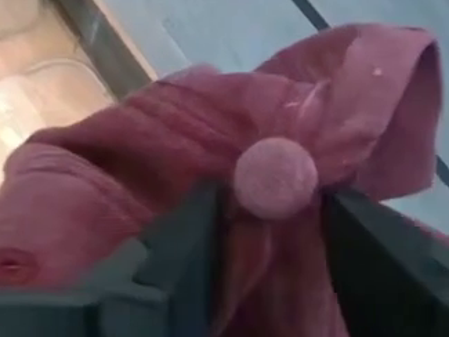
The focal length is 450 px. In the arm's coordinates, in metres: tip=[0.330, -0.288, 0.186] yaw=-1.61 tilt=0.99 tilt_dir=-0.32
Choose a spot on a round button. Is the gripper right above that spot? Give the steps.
Round button: pixel (276, 177)
Where the gripper would land: (267, 210)
Gap right in the picture ≈ -0.007 m (measured in the arm's xy plane; from this camera angle, the point appears right of the landing spot)
Gap up in the picture ≈ 0.000 m
Picture right, in the arm's axes = (cos(yaw), sin(yaw)) = (cos(-1.61), sin(-1.61)) = (-0.039, -0.999)
Picture up, in the arm's axes = (-sin(yaw), cos(yaw)) = (0.999, -0.039)
Move = gap right * picture right + gap up * picture up = -0.007 * (-0.039, -0.999) + 0.000 * (0.999, -0.039) = (0.000, 0.007) m
Goal = tip + move = (0.330, -0.288) + (0.000, 0.007) = (0.330, -0.281) m
Distance to move = sqrt(0.000^2 + 0.007^2) = 0.007 m
Lined up (within 0.02 m)? 0.007 < 0.02, so yes
